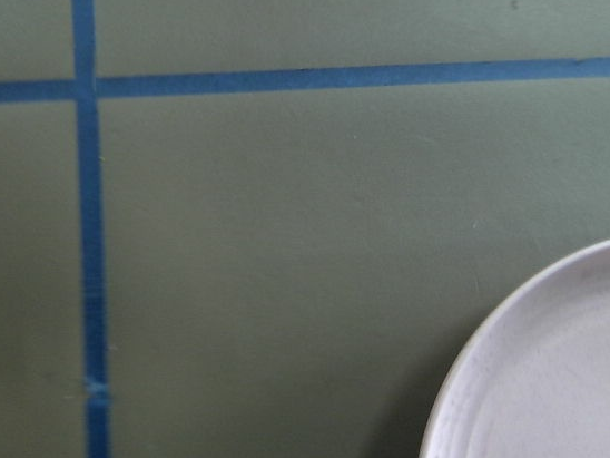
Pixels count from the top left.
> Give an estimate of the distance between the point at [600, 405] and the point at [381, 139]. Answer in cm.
It comes to 15.9 cm.
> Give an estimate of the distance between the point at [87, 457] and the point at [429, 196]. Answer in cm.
It comes to 19.4 cm.
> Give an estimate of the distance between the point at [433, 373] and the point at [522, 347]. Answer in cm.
It comes to 4.1 cm.
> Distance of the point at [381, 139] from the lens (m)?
Looks like 0.249 m.
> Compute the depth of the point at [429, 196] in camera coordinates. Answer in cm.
24.9 cm or so.
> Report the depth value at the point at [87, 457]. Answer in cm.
The camera is 22.1 cm from the point at [87, 457].
